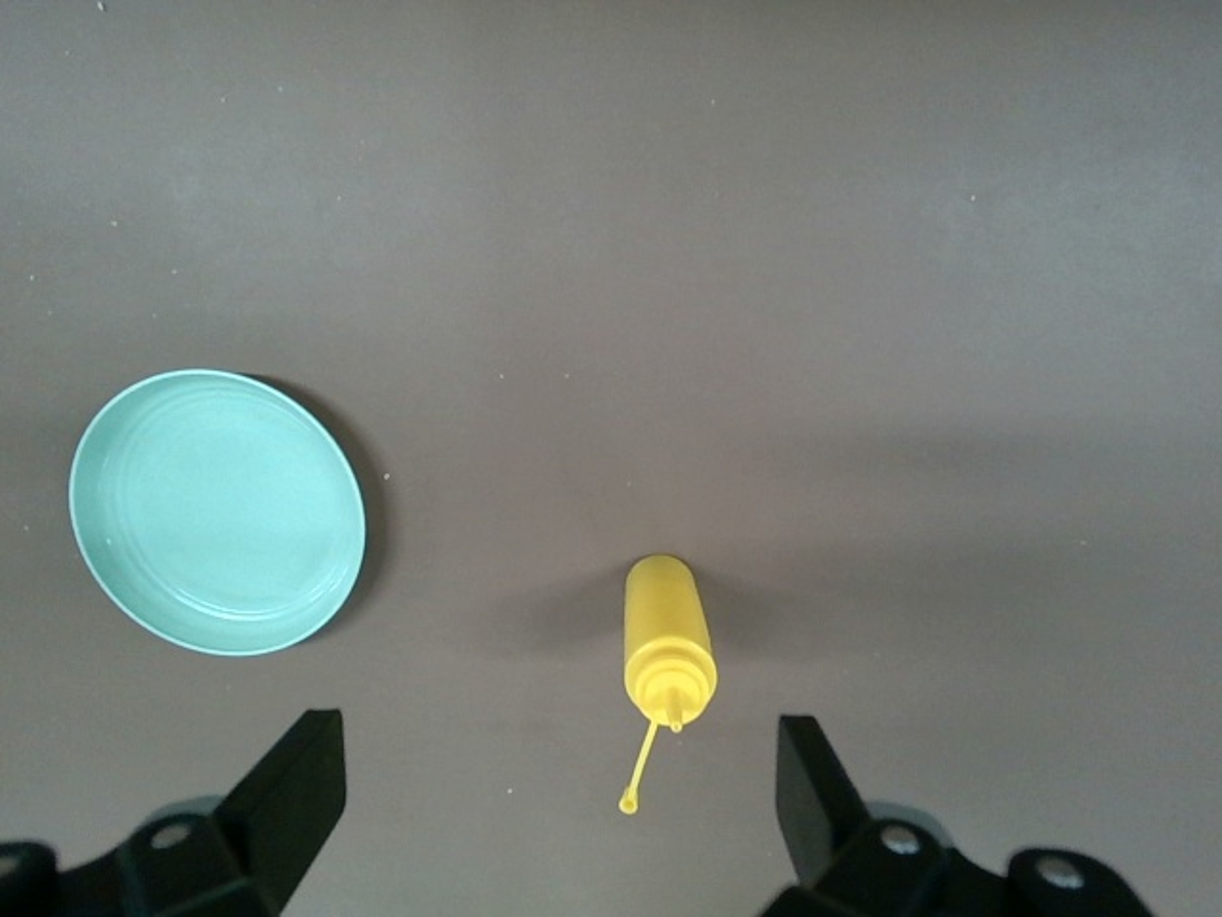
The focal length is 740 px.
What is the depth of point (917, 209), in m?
0.457
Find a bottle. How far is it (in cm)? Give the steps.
Position in the image: (667, 644)
Edges: (625, 683), (717, 685)
Span in pixels = √((717 - 625)² + (685 - 683)²) = 92 px
Physical span ≈ 4.8 cm
Depth = focal length × physical span / span in pixels = 740 × 4.8 / 92 = 38.6 cm
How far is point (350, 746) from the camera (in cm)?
55.2
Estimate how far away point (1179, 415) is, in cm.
48.1
